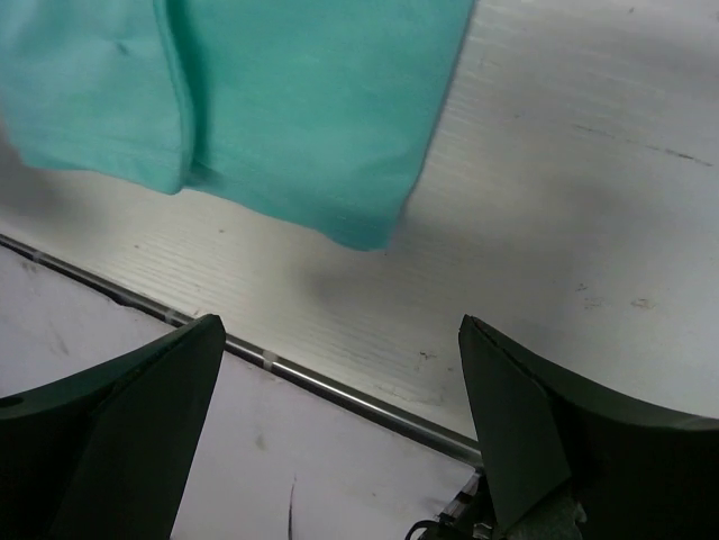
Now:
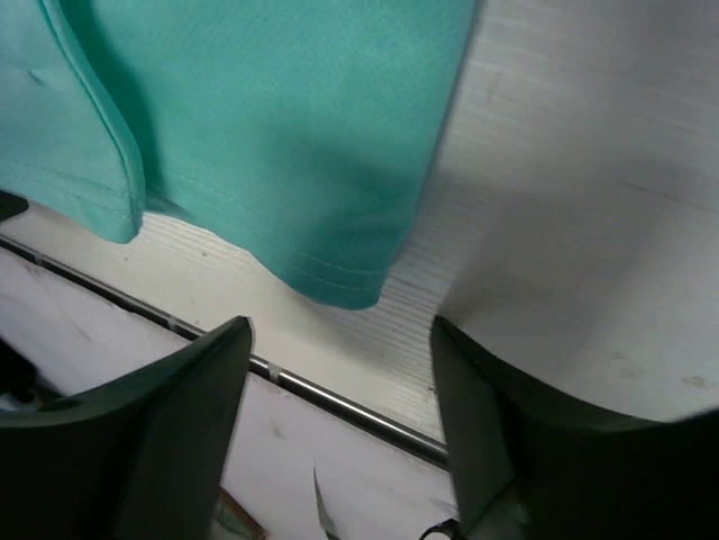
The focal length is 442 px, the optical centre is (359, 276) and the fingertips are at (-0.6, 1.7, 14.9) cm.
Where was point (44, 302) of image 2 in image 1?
[31, 309]
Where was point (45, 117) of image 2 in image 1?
[118, 86]
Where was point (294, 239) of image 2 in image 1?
[321, 184]
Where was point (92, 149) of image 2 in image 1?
[156, 112]
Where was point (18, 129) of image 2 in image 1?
[87, 100]
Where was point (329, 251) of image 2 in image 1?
[351, 190]
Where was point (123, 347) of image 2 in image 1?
[103, 353]
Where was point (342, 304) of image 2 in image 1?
[357, 244]
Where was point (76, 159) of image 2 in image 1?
[136, 125]
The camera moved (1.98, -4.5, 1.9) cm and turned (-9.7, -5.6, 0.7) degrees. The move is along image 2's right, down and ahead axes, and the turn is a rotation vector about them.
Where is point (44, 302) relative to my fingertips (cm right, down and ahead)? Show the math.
In image 1: (31, 309)
Lens distortion: small
With the camera's turn undone = (31, 309) rotated by (9.7, 5.6, -0.7) degrees = (93, 238)
Parallax in y = 238 - 302 = -64 px
Pixels from centre = 238 - 276 = -38 px
Depth = (focal length · move down - pixels from centre · move ahead) / parallax = (442 · (-4.5) - (-38) · 1.9) / (-64) = (-1989 - (-72.2)) / (-64) = -1916.8 / (-64) = 29.9 cm
Right of the camera ≈ -21.7 cm
Down from the camera ≈ 1.7 cm
From the fingertips = (right, down, depth) - fingertips = (-21.7, 1.7, 29.9) - (-0.6, 1.7, 14.9) = (-21.1, 0.0, 15.0) cm
Between the fingers? no
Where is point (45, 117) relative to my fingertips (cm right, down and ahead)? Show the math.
In image 1: (118, 86)
Lens distortion: small
With the camera's turn undone = (118, 86) rotated by (9.7, 5.6, -0.7) degrees = (150, 5)
Parallax in y = 5 - 117 = -112 px
Pixels from centre = 5 - 276 = -271 px
Depth = (focal length · move down - pixels from centre · move ahead) / parallax = (442 · (-4.5) - (-271) · 1.9) / (-112) = (-1989 - (-514.9)) / (-112) = -1474.1 / (-112) = 13.2 cm
Right of the camera = (x - centre x) · depth / focal length = (45 - 359) · 13.2 / 442 = -9.4 cm
Down from the camera = (y - centre y) · depth / focal length = (117 - 276) · 13.2 / 442 = -4.7 cm
From the fingertips = (right, down, depth) - fingertips = (-9.4, -4.7, 13.2) - (-0.6, 1.7, 14.9) = (-8.8, -6.4, -1.7) cm
Between the fingers? no
